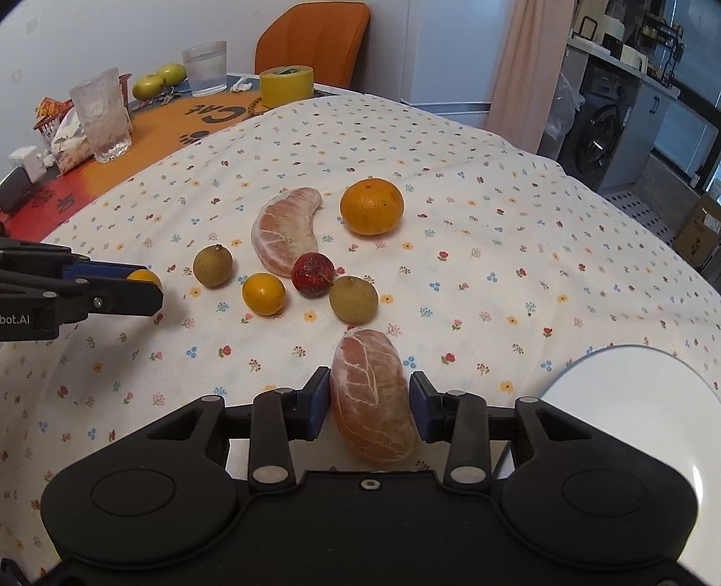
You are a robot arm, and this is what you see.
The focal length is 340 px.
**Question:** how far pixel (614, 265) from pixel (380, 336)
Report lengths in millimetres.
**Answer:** around 245 mm

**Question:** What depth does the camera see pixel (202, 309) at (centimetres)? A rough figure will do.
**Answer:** around 19 cm

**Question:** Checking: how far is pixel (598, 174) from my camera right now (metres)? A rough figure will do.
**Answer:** around 1.50 m

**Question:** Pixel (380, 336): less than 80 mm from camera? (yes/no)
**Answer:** no

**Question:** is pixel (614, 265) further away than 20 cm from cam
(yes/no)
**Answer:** yes

